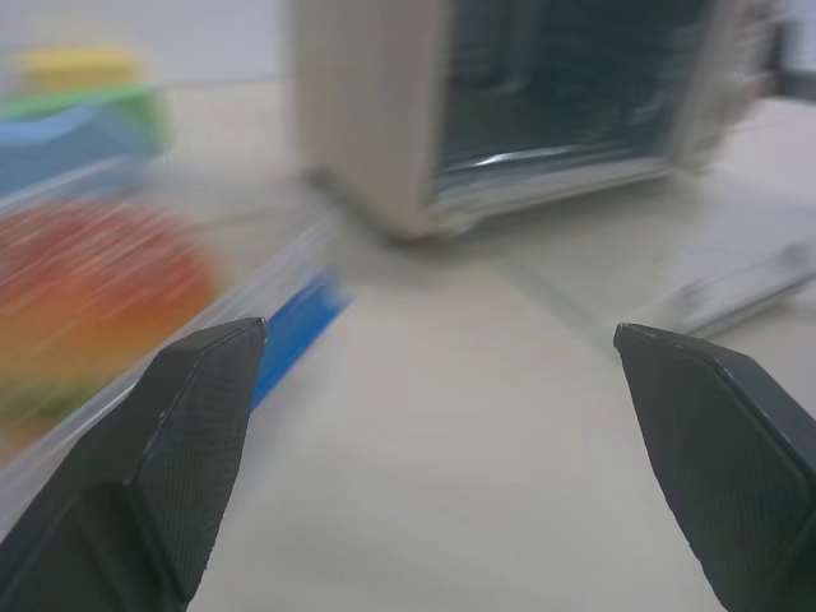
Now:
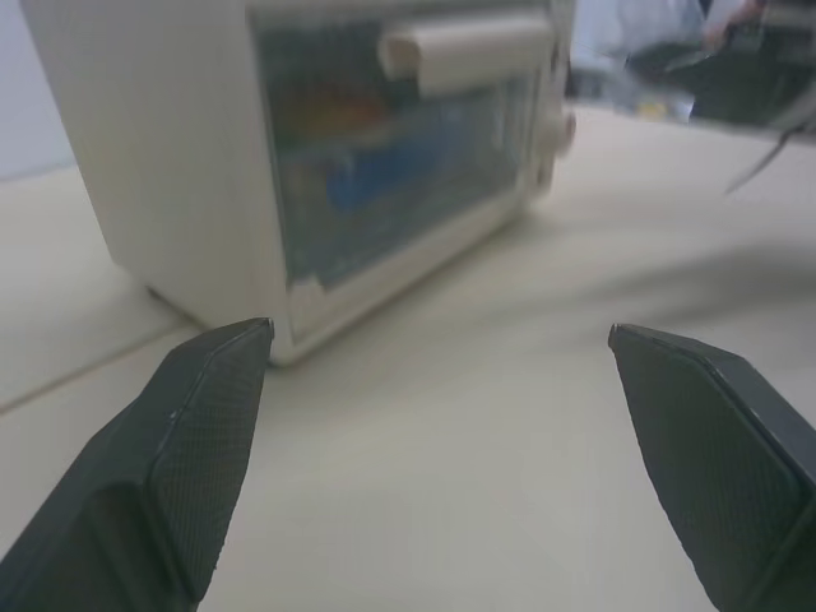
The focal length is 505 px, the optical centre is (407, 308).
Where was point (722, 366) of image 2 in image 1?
on the gripper
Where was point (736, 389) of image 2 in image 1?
on the gripper
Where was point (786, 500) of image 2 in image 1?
on the gripper
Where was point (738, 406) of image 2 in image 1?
on the gripper
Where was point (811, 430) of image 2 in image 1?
on the gripper
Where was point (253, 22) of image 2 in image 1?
out of view
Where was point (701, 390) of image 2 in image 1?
on the gripper
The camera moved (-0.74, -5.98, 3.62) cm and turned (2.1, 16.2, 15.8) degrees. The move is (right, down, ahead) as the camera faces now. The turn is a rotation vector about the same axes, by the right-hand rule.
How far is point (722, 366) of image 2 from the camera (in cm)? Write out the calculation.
Match in image 1: it moves with the camera, so can't triangulate
Depth ~ 7.2 cm
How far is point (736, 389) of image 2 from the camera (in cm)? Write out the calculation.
Match in image 1: it moves with the camera, so can't triangulate
Depth ~ 6.8 cm
